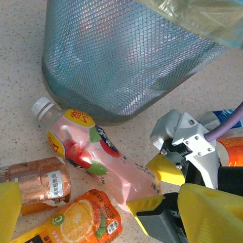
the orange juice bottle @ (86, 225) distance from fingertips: 0.137 meters
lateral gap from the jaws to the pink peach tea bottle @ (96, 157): left: 0.003 meters
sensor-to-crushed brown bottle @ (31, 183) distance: 0.205 meters
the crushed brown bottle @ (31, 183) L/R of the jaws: left
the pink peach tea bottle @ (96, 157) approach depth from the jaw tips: 0.129 meters
